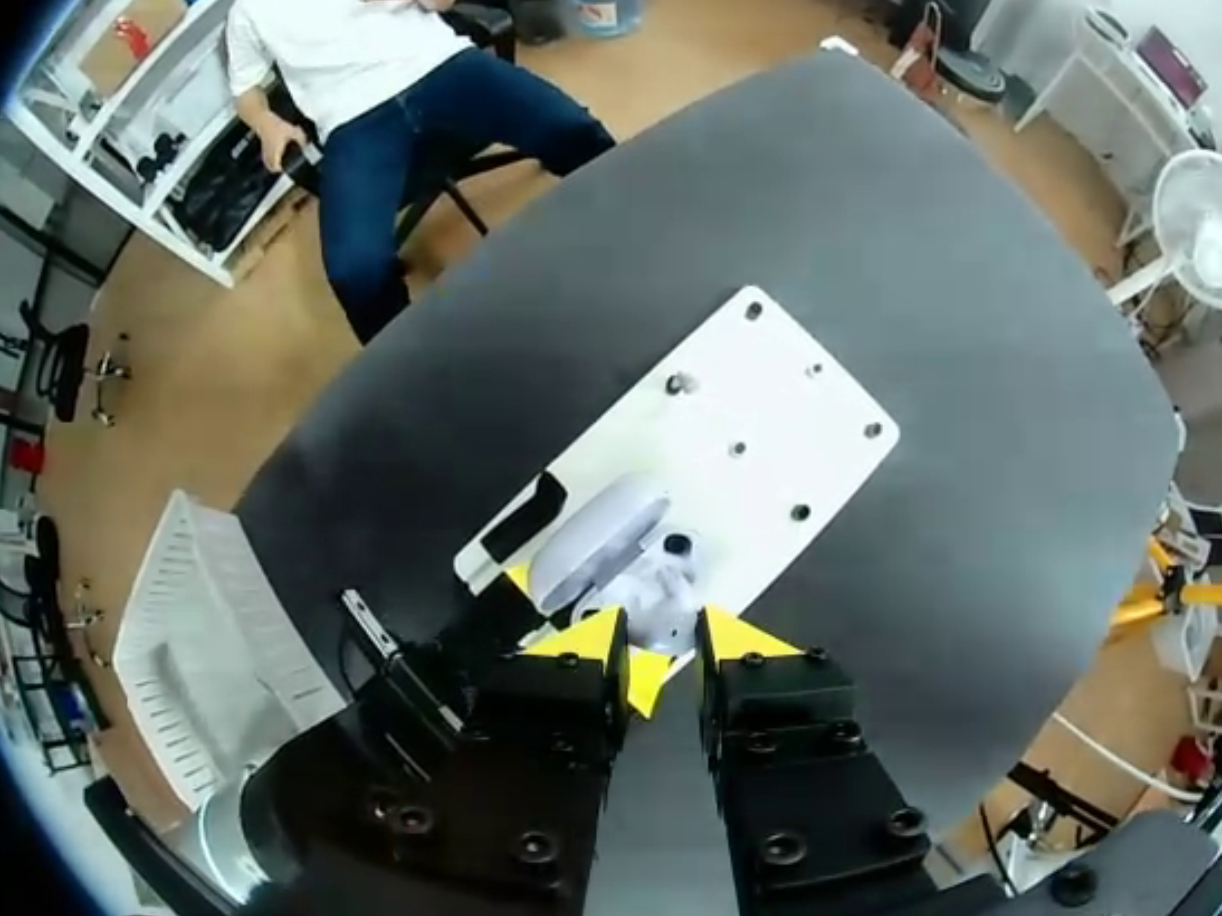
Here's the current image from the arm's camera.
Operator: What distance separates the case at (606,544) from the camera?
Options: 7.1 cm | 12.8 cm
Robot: 12.8 cm
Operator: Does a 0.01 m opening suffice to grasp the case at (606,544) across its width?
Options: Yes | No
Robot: No
